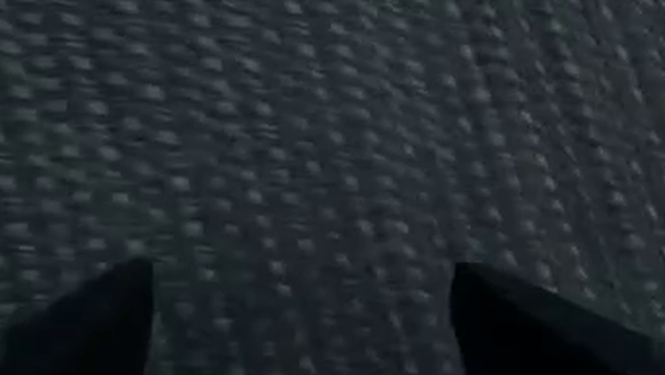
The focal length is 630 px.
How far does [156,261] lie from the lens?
11.7 centimetres

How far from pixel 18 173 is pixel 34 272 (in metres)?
0.019

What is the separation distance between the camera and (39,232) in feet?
0.368

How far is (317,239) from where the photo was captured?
127 millimetres

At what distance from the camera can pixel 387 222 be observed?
0.432 ft

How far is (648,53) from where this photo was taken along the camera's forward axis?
15.7cm

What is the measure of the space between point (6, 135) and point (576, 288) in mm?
121

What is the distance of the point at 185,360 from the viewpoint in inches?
4.59

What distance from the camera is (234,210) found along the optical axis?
4.84 inches

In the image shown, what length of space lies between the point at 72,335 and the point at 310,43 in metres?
0.082

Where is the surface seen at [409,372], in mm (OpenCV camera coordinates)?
(15, 37, 129)

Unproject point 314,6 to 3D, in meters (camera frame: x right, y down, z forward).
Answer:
(-0.004, -0.038, 0.134)

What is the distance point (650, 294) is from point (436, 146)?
0.187 ft

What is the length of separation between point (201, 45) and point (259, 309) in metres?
0.054

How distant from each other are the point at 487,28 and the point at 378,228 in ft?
0.171

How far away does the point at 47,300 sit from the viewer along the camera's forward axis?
4.36 inches

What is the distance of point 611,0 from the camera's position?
156 millimetres

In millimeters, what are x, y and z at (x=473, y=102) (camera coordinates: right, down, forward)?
(30, -18, 142)
